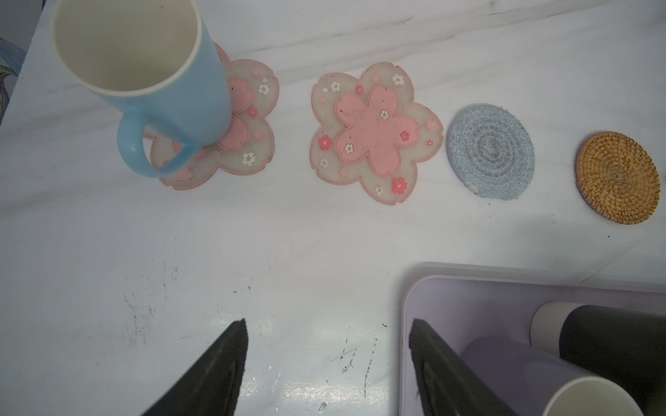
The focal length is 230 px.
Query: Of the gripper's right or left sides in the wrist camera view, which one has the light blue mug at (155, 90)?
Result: left
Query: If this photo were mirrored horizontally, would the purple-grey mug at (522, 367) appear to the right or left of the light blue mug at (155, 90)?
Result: left
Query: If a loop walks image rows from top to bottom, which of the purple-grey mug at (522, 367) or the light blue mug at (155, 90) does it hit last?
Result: the purple-grey mug
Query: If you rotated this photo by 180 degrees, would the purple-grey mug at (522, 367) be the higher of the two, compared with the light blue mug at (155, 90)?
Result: yes
